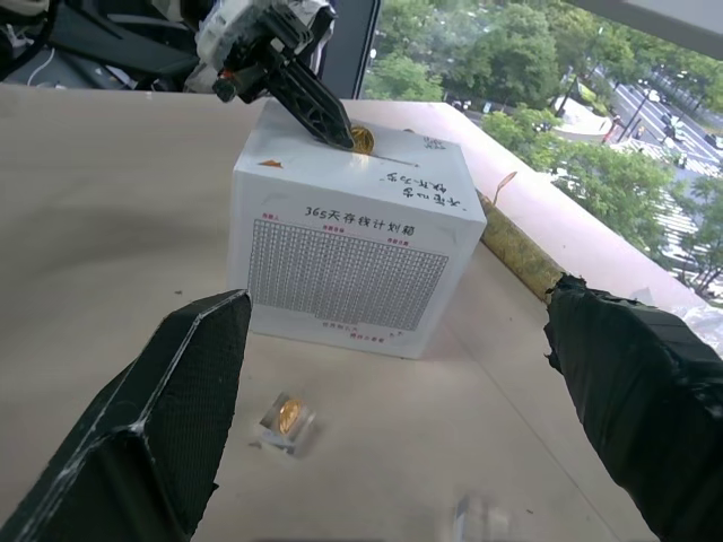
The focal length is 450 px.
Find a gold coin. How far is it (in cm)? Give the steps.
Pixel: (289, 411)
Endpoints: (279, 429), (297, 400)
Apparent span = sqrt((297 - 279)^2 + (429 - 400)^2) = 34 px
Actual span: about 2.3 cm
Distance from the camera = focal length * actual span / apparent span = 450 * 2.3 / 34 = 30.4 cm
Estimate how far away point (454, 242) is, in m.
0.306
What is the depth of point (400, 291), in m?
0.333
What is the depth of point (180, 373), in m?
0.067
